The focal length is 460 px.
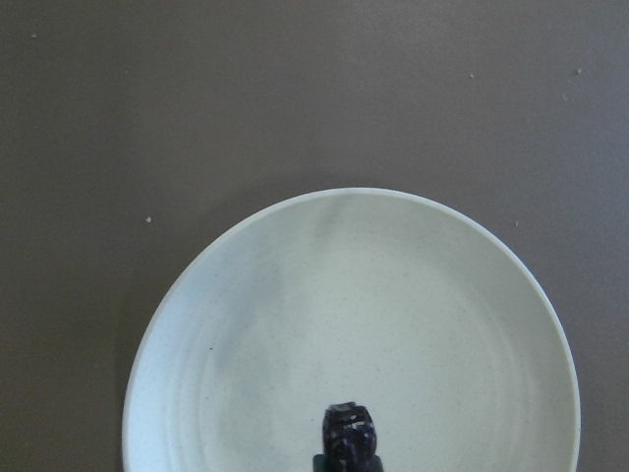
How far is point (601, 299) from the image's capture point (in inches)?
9.43

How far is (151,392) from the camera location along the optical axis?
20.0cm

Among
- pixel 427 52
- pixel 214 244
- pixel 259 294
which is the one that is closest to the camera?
pixel 214 244

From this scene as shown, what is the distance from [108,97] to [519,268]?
21.5 cm

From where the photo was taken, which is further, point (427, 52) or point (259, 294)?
point (427, 52)

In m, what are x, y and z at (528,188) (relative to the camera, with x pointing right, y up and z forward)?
(0.113, 0.027, 0.241)

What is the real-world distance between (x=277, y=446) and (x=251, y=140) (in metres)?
0.151

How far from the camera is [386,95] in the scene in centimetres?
23.9

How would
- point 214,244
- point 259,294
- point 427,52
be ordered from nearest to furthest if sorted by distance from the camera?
1. point 214,244
2. point 259,294
3. point 427,52

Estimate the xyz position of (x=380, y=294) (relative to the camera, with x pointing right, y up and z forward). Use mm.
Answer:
(33, -28, 227)

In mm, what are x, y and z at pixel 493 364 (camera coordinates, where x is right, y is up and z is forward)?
(88, -62, 224)

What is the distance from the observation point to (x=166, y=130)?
0.229 m

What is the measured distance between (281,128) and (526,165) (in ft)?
0.428

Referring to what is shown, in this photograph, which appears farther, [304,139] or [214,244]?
[304,139]

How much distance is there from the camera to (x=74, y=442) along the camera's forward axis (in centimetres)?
21.4

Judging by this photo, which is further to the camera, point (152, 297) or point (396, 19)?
point (396, 19)

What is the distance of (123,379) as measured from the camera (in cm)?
21.8

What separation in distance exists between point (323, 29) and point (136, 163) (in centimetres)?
11.9

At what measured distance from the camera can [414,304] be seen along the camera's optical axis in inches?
8.95

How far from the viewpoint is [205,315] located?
211 mm

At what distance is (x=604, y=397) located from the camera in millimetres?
235

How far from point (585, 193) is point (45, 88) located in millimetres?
283

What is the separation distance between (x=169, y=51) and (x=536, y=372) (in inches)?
9.44
